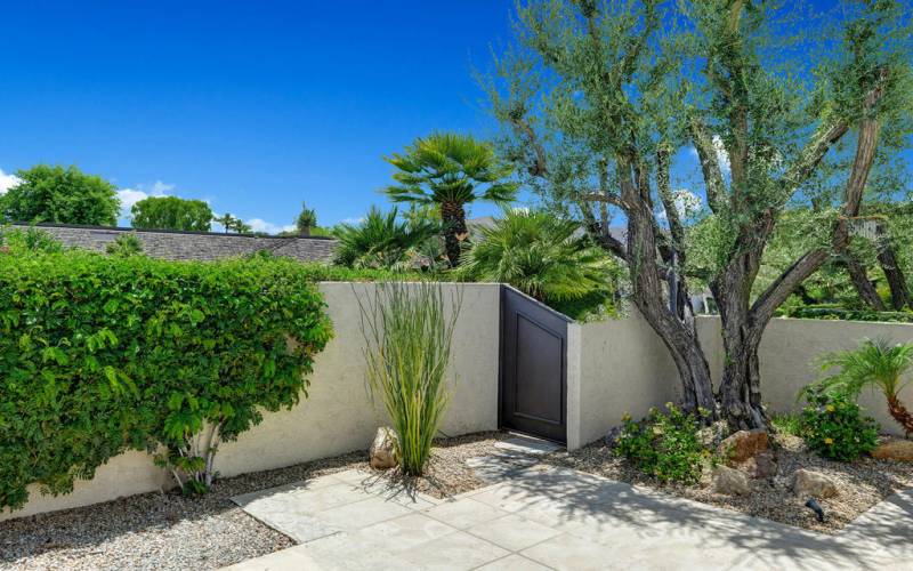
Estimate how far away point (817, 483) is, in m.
4.980
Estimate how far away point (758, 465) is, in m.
5.602
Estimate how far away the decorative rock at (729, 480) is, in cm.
510.5
